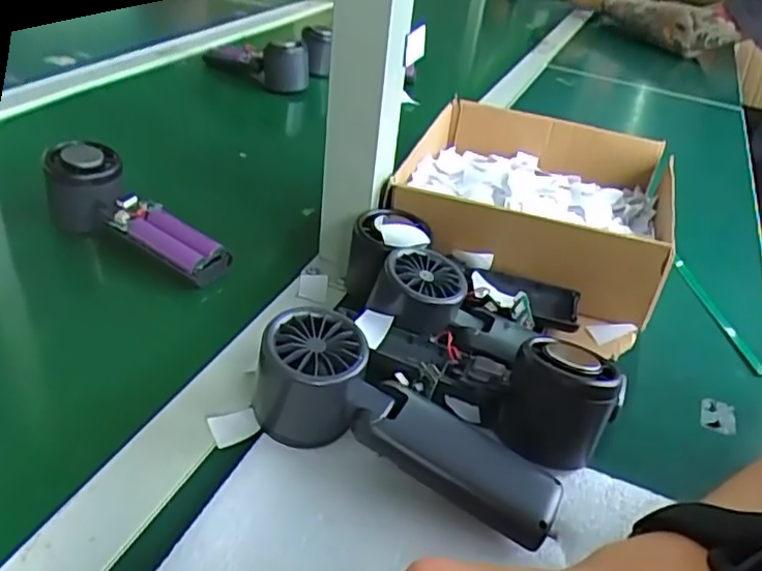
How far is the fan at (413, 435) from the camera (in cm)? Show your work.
Edge pixels: (259, 356), (561, 487)
Real size ≈ 16.8 cm
Size in pixels = √((561 − 259)² + (487 − 356)²) = 329 px
Focal length ≈ 660 px
Depth = focal length × real size / size in pixels = 660 × 16.8 / 329 = 33.7 cm
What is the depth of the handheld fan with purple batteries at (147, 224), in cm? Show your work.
Edge pixels: (47, 149), (202, 286)
Real size ≈ 15.7 cm
Size in pixels = √((202 − 47)² + (286 − 149)²) = 207 px
Depth = focal length × real size / size in pixels = 660 × 15.7 / 207 = 50.1 cm
